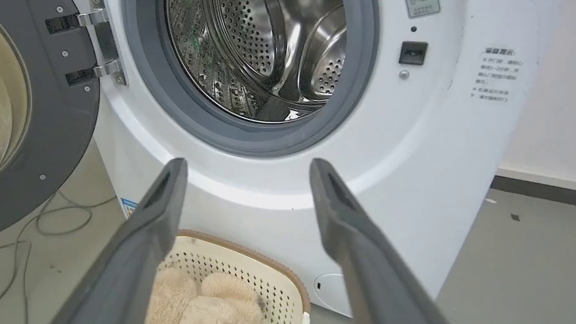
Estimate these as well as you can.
### Which one is more in the foreground, the spot at pixel column 409, row 165 or the spot at pixel column 247, row 142?
(A) the spot at pixel column 409, row 165
(B) the spot at pixel column 247, row 142
A

### Which object lies further away from the lens, the spot at pixel column 239, row 246 or the spot at pixel column 129, row 37?
(A) the spot at pixel column 129, row 37
(B) the spot at pixel column 239, row 246
B

### Which sits in front relative to the camera, the spot at pixel column 220, row 137 or the spot at pixel column 440, row 124?
(A) the spot at pixel column 220, row 137
(B) the spot at pixel column 440, row 124
B

### From where this photo was taken, how far away is the spot at pixel column 42, row 313?
(A) 81.2 centimetres
(B) 37.7 centimetres
(C) 25.7 centimetres
(D) 55.3 centimetres
D

### Now find how far the spot at pixel column 409, row 165 is from the spot at pixel column 239, row 246.
(A) 18.8 centimetres
(B) 30.5 centimetres
B

